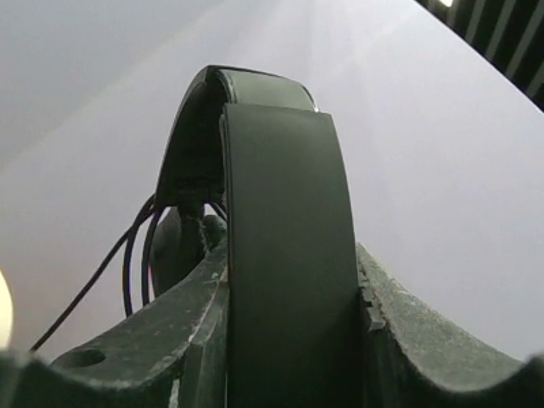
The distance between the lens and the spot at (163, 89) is 968mm.
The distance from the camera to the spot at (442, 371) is 72mm.
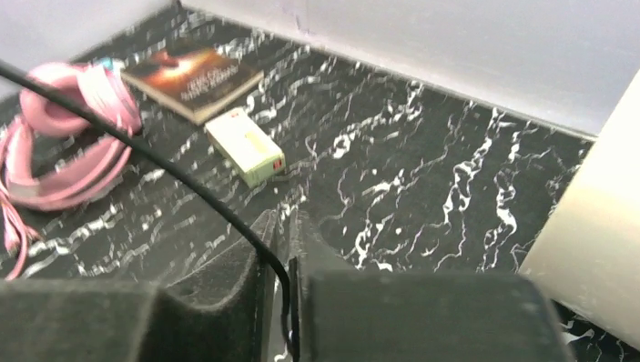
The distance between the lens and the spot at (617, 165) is 225mm.
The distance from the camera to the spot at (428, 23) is 577mm.
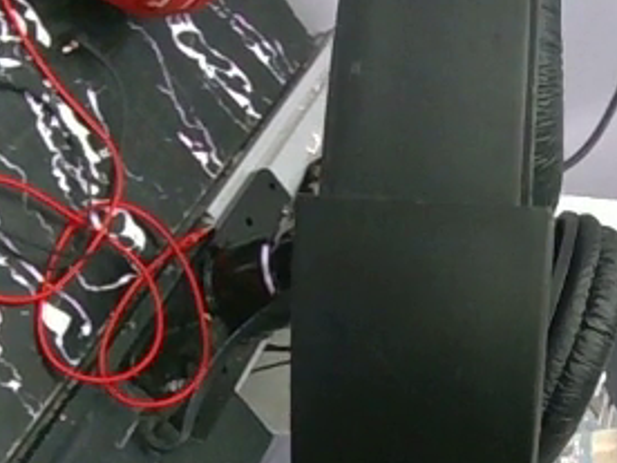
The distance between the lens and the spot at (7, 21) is 578mm.
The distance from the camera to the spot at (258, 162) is 704mm.
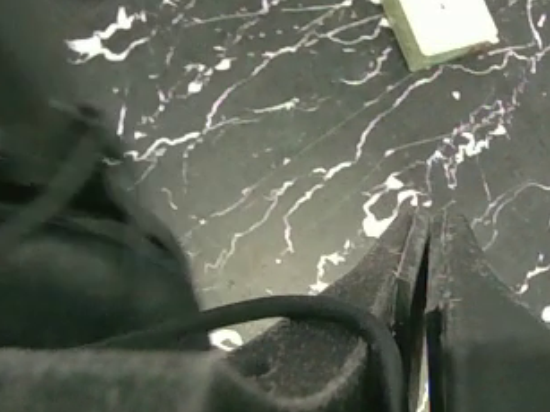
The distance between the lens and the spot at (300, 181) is 473mm.
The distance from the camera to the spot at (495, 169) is 486mm.
